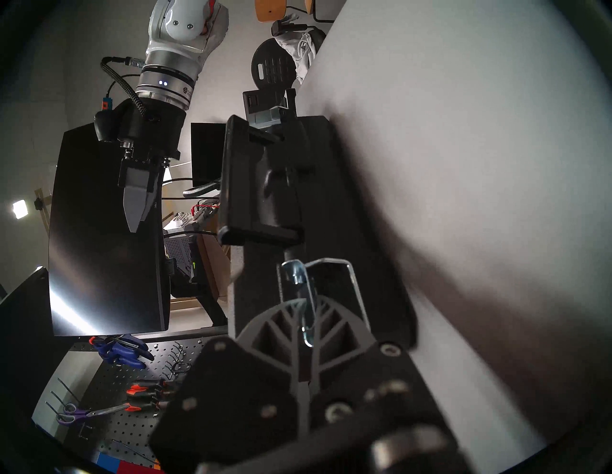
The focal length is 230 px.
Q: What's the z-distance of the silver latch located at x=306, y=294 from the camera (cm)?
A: roughly 12.0 cm
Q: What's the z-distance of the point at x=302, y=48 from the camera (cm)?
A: roughly 134.6 cm
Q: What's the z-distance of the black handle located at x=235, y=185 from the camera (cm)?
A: roughly 13.4 cm
